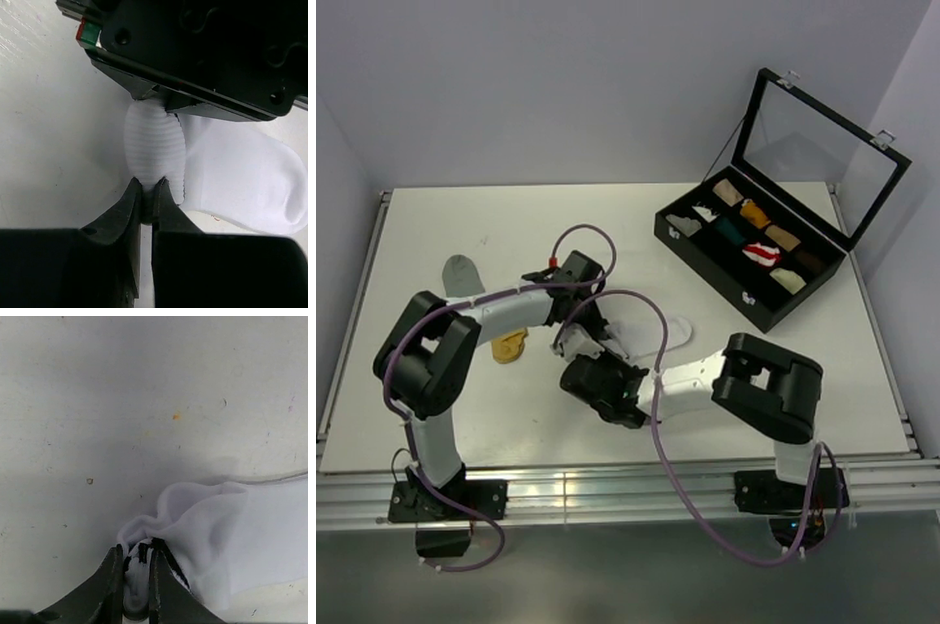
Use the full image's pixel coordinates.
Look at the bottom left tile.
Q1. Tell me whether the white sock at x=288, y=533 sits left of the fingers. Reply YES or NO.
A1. NO

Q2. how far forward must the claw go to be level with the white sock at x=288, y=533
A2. 39mm

